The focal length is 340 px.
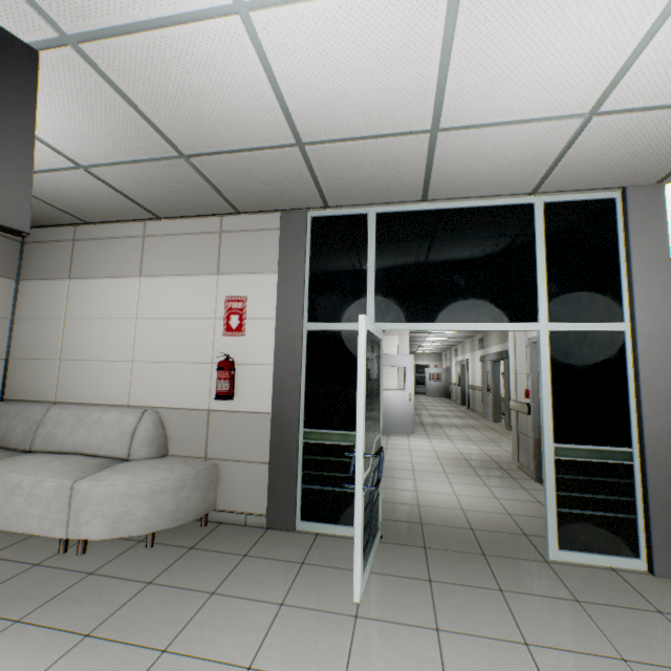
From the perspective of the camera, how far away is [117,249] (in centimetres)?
407

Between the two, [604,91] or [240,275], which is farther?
[240,275]

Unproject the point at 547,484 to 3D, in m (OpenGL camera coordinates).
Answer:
(1.87, -1.32, -2.95)

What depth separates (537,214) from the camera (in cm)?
322

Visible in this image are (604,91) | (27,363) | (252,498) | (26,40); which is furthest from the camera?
(27,363)

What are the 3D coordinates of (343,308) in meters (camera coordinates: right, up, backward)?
(0.08, 0.28, -3.50)

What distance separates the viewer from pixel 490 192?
3193mm

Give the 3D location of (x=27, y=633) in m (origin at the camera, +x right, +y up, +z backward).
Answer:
(-1.78, -1.73, -1.94)

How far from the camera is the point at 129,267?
4004mm

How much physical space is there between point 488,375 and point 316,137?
38.3 feet

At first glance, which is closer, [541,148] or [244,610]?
[244,610]

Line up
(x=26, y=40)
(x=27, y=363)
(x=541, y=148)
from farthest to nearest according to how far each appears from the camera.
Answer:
1. (x=27, y=363)
2. (x=541, y=148)
3. (x=26, y=40)

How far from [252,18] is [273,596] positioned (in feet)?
11.3

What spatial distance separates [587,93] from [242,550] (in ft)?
13.7

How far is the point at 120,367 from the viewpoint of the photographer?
3.88m

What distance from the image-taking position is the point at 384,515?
3697mm

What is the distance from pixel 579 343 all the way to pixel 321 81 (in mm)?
2995

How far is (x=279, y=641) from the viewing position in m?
1.94

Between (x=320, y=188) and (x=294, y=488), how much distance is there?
2.94 metres

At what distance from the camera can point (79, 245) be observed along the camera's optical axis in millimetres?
4180

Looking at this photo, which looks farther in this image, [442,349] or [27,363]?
[442,349]

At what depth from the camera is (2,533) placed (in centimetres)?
308

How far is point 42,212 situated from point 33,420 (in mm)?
2369
